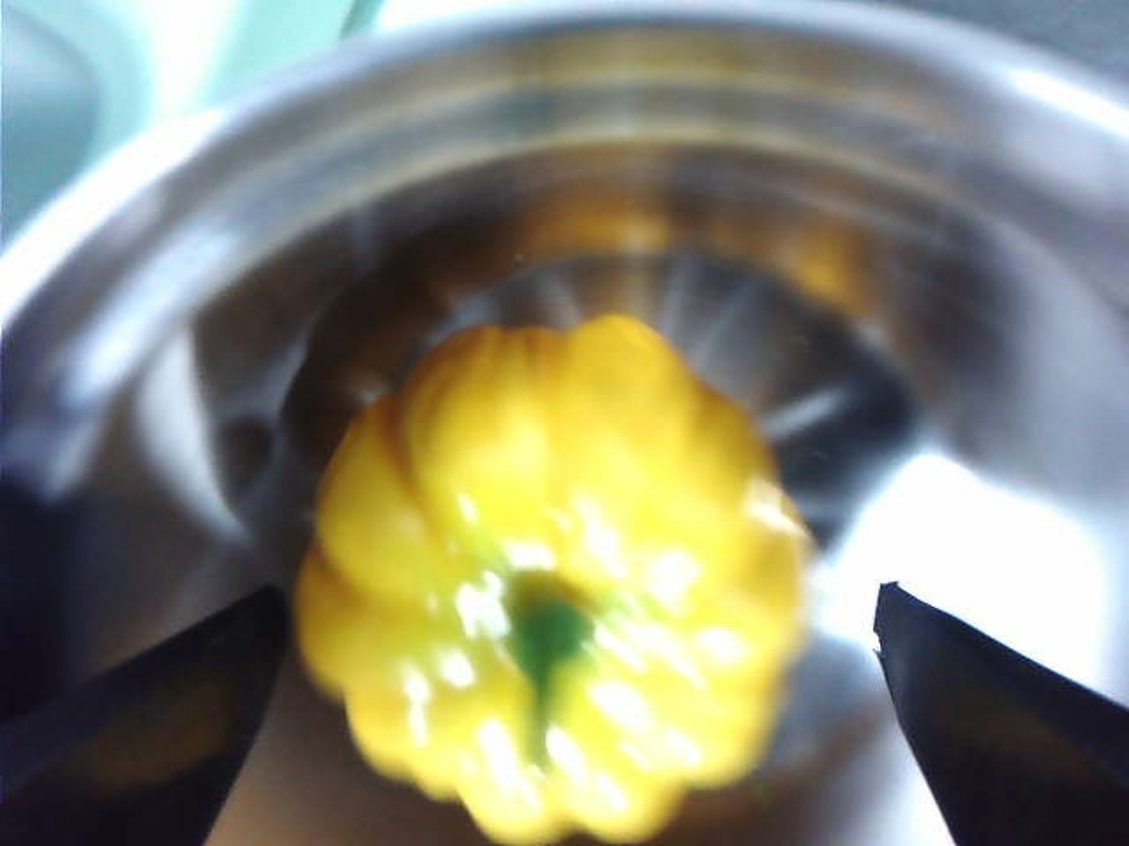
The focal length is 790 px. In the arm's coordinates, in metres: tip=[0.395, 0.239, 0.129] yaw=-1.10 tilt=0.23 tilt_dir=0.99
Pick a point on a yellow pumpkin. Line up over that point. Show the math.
Yellow pumpkin: at (556, 564)
Spot straight below the gripper: (585, 611)
Gap right in the picture: about -0.004 m
Gap up in the picture: about 0.009 m
Picture right, in the arm's axes = (cos(yaw), sin(yaw)) = (cos(-1.10), sin(-1.10)) = (0.454, -0.891)
Picture up, in the arm's axes = (-sin(yaw), cos(yaw)) = (0.891, 0.454)
Move = gap right * picture right + gap up * picture up = -0.004 * (0.454, -0.891) + 0.009 * (0.891, 0.454) = (0.006, 0.008) m
New position = tip + move = (0.395, 0.239) + (0.006, 0.008) = (0.401, 0.247) m
Distance to move = sqrt(0.006^2 + 0.008^2) = 0.010 m
Lined up before moving (within 0.02 m)? 0.010 < 0.02, so yes
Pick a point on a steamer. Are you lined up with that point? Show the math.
Steamer: at (531, 73)
Spot straight below the gripper: (585, 611)
Gap right in the picture: about -0.016 m
Gap up in the picture: about 0.088 m
Picture right, in the arm's axes = (cos(yaw), sin(yaw)) = (cos(-1.10), sin(-1.10)) = (0.454, -0.891)
Picture up, in the arm's axes = (-sin(yaw), cos(yaw)) = (0.891, 0.454)
Move = gap right * picture right + gap up * picture up = -0.016 * (0.454, -0.891) + 0.088 * (0.891, 0.454) = (0.071, 0.054) m
New position = tip + move = (0.395, 0.239) + (0.071, 0.054) = (0.466, 0.293) m
Distance to move = sqrt(0.071^2 + 0.054^2) = 0.089 m
Lined up (within 0.02 m)? 0.089 >= 0.02, so no
